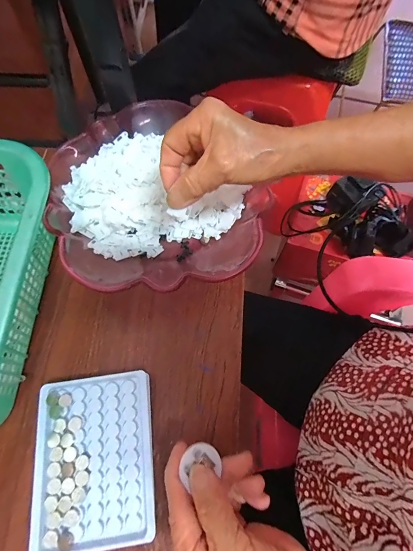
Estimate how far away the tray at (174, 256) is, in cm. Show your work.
Opposite edges: (48, 196), (272, 196)
Actual span: about 26.8 cm
Span in the image = 272 - 48 = 224 px
Focal length: about 300 px
Distance = focal length * actual span / span in the image = 300 * 26.8 / 224 = 35.9 cm
